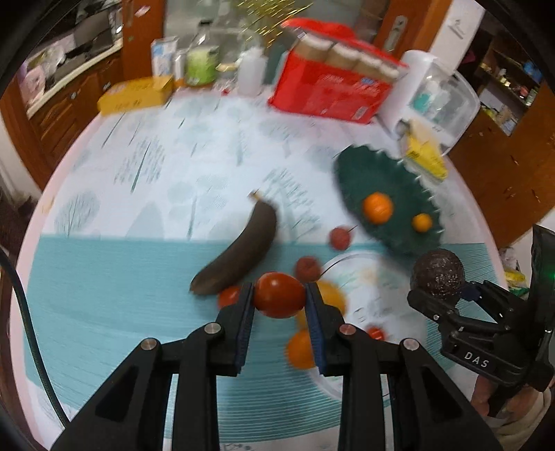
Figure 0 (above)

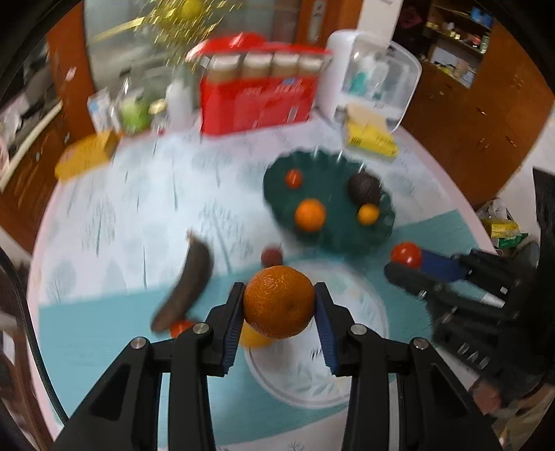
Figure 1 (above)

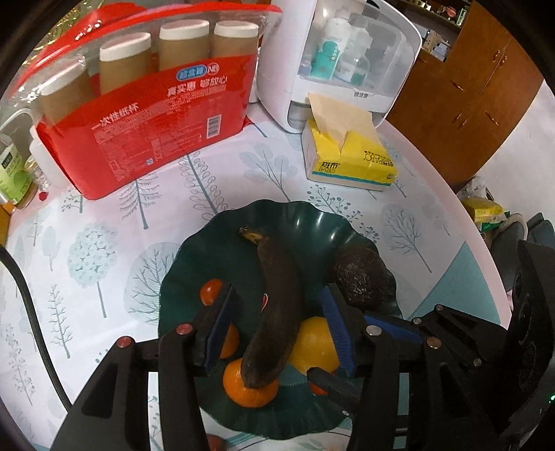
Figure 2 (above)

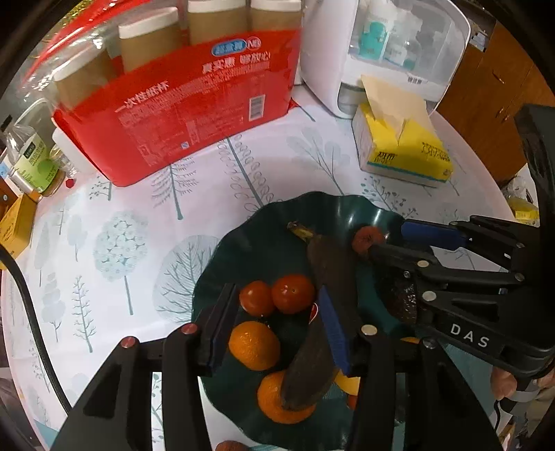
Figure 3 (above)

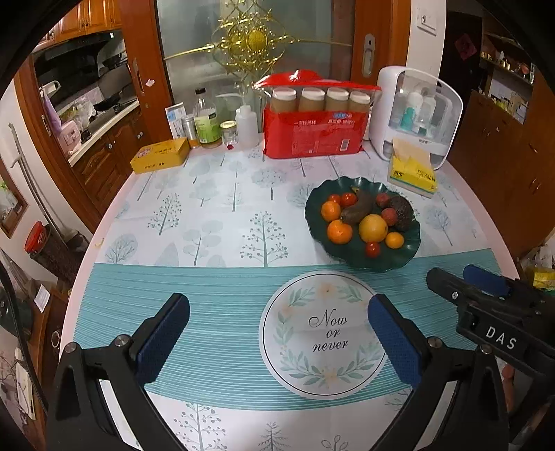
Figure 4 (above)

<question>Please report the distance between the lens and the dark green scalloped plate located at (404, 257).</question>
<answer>32.8cm</answer>
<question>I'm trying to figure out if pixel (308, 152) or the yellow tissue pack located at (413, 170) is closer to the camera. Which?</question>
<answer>the yellow tissue pack located at (413, 170)</answer>
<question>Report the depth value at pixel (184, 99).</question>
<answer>56.0cm</answer>
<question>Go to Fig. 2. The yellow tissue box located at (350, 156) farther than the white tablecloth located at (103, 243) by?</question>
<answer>6.1cm</answer>
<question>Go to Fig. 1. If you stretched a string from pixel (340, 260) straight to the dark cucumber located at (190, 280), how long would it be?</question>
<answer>21.2cm</answer>
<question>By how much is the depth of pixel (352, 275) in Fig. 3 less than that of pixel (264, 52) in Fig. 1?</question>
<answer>15.5cm</answer>
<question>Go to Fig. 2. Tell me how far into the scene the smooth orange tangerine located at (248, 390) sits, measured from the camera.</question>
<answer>12.8cm</answer>
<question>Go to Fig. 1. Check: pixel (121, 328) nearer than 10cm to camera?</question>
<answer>nope</answer>
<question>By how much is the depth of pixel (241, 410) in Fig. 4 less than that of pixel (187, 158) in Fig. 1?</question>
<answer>18.2cm</answer>
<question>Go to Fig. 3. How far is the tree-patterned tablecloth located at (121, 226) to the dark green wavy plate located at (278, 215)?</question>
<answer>18.3cm</answer>
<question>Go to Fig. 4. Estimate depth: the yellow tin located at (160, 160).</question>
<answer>53.3cm</answer>
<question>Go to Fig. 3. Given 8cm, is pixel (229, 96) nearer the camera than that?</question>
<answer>nope</answer>
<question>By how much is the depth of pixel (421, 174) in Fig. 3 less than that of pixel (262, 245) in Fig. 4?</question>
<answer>15.3cm</answer>
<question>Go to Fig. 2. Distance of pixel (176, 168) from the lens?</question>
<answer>26.3cm</answer>
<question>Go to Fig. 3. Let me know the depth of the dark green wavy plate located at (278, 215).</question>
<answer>18.9cm</answer>
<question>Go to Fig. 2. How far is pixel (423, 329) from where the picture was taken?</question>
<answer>11.7cm</answer>
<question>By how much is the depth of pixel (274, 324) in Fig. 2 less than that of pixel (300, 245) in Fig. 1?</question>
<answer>16.8cm</answer>
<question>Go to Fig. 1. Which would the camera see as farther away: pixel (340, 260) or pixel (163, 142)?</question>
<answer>pixel (163, 142)</answer>
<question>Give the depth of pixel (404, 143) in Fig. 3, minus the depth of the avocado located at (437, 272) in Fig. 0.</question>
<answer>5.1cm</answer>
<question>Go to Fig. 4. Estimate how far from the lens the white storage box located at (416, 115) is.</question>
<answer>45.4cm</answer>
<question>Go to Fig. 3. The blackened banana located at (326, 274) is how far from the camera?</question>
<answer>15.4cm</answer>
